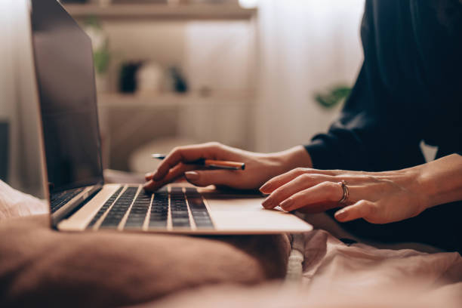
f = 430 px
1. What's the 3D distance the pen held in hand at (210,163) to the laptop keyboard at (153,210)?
152 millimeters
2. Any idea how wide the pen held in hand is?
10 millimeters
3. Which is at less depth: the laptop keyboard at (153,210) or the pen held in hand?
the laptop keyboard
